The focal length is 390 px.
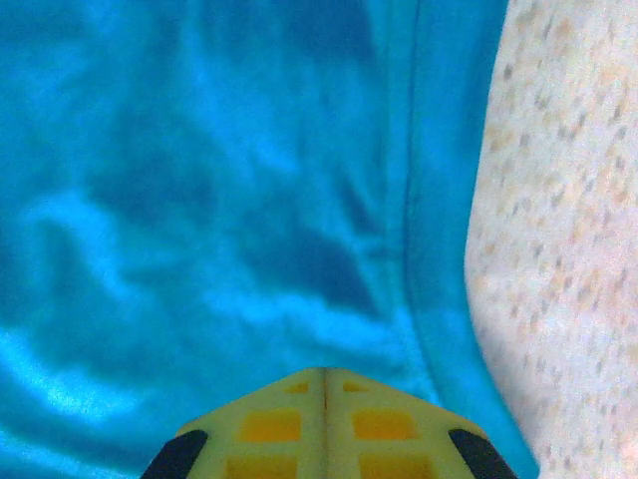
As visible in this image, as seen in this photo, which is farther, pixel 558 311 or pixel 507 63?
pixel 558 311

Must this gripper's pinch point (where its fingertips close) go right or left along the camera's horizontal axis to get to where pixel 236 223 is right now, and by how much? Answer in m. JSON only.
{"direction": "left", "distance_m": 0.024}

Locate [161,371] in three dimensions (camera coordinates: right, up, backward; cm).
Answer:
(-4.9, -3.9, -11.9)

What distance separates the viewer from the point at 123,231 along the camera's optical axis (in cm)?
10.7

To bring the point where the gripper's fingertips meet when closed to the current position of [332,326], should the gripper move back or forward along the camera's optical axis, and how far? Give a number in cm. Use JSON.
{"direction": "forward", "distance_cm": 2.1}

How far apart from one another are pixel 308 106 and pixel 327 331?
63 mm

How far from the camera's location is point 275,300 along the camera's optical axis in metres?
0.112

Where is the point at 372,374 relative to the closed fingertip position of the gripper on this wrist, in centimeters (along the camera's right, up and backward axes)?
(1.4, -0.6, -2.6)

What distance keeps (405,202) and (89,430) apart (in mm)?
122

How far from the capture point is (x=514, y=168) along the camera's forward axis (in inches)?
3.94

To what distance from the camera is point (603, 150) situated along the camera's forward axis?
9.8 cm

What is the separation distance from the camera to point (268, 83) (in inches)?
3.73

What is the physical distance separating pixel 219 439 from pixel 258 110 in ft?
0.240

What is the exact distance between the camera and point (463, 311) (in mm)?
112

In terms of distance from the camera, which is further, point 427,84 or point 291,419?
point 427,84

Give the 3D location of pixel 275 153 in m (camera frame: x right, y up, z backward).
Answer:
(-0.012, 0.023, -0.100)

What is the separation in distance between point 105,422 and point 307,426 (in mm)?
93

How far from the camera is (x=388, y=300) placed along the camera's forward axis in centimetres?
11.2

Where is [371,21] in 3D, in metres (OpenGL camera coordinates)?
(0.012, 0.052, -0.090)

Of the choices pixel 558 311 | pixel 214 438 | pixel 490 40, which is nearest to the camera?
pixel 214 438

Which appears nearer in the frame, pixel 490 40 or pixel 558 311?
pixel 490 40

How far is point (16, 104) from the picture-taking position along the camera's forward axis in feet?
0.319

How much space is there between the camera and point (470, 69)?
9.2 cm

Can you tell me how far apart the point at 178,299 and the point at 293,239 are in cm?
3.9

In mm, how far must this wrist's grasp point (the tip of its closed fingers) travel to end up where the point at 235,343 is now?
36

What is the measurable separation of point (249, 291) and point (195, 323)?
1.9cm

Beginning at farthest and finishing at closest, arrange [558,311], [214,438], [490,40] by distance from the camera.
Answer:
[558,311] > [490,40] > [214,438]
